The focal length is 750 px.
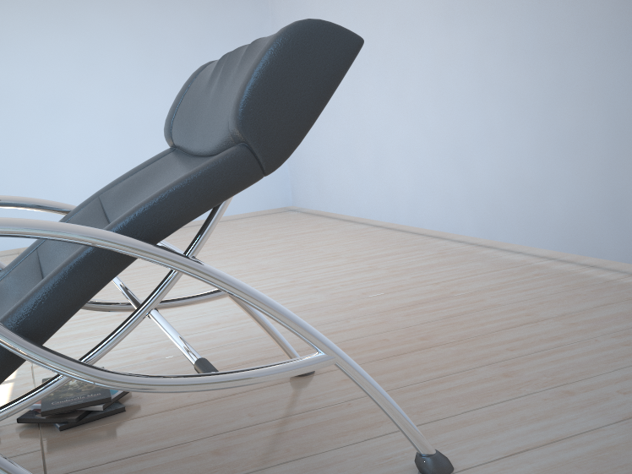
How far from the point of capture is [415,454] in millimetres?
1687

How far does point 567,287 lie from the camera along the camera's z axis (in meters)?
2.98

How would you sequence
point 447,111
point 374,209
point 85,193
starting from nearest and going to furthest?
point 447,111, point 374,209, point 85,193

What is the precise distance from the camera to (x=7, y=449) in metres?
1.95

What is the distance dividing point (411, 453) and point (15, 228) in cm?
99

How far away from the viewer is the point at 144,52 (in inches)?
236

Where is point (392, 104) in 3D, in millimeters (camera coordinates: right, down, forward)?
(475, -827, 4661)

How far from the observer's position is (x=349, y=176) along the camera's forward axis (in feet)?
17.8

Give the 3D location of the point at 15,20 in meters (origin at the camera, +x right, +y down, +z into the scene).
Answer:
(-2.29, -1.65, 5.59)

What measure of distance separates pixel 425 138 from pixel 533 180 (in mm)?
958

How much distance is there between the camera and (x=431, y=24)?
412 cm

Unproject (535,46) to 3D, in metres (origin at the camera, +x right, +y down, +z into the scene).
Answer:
(0.98, -0.86, 3.38)

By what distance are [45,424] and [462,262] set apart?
7.16 ft

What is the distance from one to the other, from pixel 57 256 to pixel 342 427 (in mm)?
807

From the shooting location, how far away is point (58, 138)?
580 centimetres

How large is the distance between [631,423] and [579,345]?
22.7 inches

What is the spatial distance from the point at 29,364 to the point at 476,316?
1.63 meters

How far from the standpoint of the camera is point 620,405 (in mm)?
1834

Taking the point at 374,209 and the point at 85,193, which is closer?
the point at 374,209

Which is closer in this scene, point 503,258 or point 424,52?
point 503,258

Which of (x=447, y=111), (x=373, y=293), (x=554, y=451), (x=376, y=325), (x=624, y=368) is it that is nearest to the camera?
(x=554, y=451)

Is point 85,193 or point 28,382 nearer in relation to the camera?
point 28,382

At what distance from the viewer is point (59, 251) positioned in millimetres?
1750
